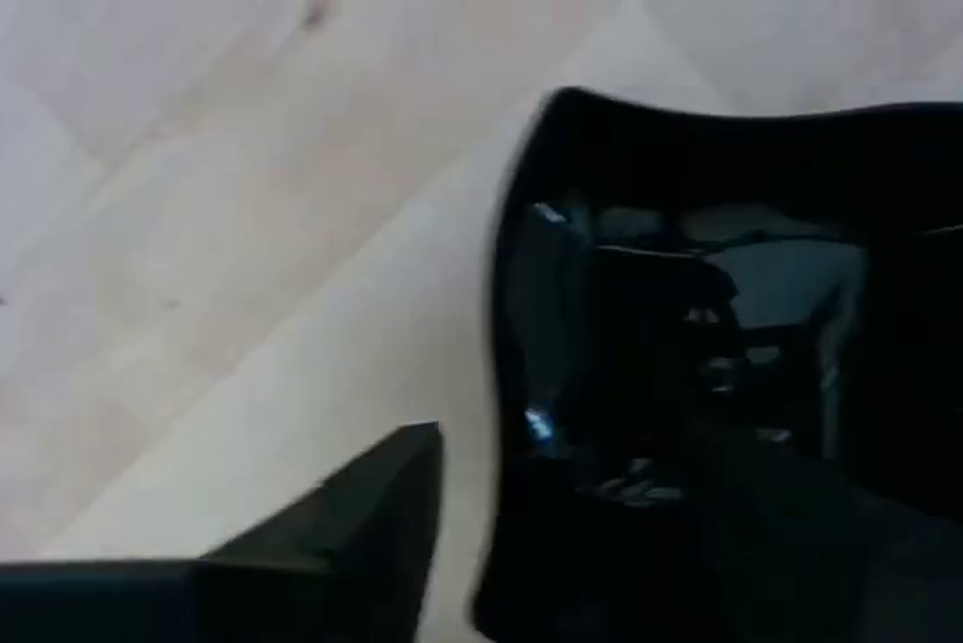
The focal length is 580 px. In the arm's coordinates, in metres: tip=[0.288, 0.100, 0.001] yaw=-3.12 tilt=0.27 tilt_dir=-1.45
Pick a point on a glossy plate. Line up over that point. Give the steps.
Glossy plate: at (729, 360)
Spot straight below the gripper: (554, 428)
Error right in the image ≈ 0.029 m
Error up in the image ≈ 0.014 m
Image right, in the arm's axes = (cos(yaw), sin(yaw)) = (cos(-3.12), sin(-3.12)) = (-1.000, -0.022)
Image up, in the arm's axes = (-sin(yaw), cos(yaw)) = (0.022, -1.000)
Move = error right × image right + error up × image up = 0.029 × (-1.000, -0.022) + 0.014 × (0.022, -1.000) = (-0.029, -0.015) m
Target = tip + move = (0.288, 0.100) + (-0.029, -0.015) = (0.259, 0.085) m
Distance to move = √((-0.029)² + (-0.015)²) = 0.033 m
Already lined up (within 0.02 m)? 0.033 ≥ 0.02, so no
